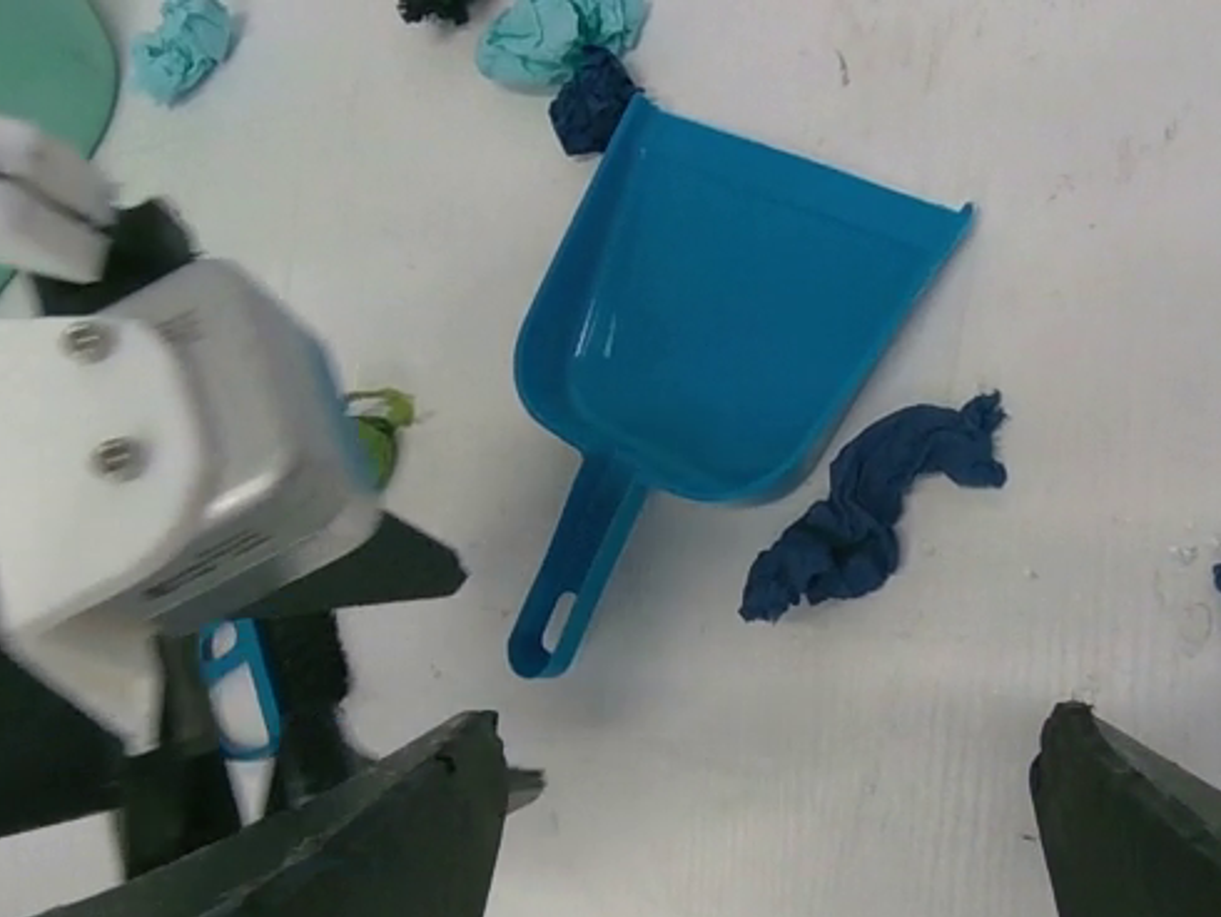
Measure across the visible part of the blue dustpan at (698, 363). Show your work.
Physical size ≈ 18.3 cm
Edges: (542, 677), (801, 160)
Apparent size = √((801 - 542)² + (677 - 160)²) = 578 px
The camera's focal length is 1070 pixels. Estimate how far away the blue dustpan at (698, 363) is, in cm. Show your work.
Depth = focal length · physical size / apparent size = 1070 · 18.3 / 578 = 33.9 cm
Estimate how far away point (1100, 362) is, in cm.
29.2
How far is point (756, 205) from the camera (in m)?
0.343
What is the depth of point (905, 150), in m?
0.326
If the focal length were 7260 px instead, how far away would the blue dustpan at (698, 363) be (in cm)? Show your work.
Depth = focal length · physical size / apparent size = 7260 · 18.3 / 578 = 229.9 cm
